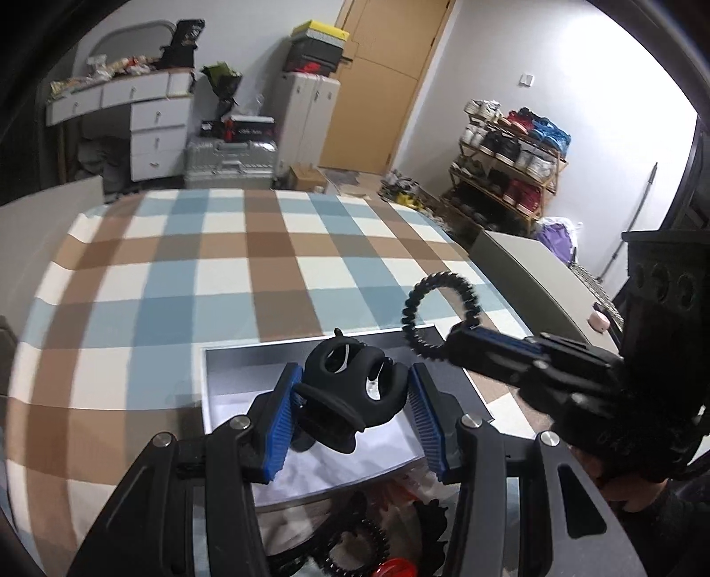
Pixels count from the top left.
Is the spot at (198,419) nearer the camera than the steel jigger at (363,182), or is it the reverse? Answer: not found
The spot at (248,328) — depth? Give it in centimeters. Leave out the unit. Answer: 24.4
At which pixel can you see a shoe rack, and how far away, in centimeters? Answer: (510,164), 117.2 cm
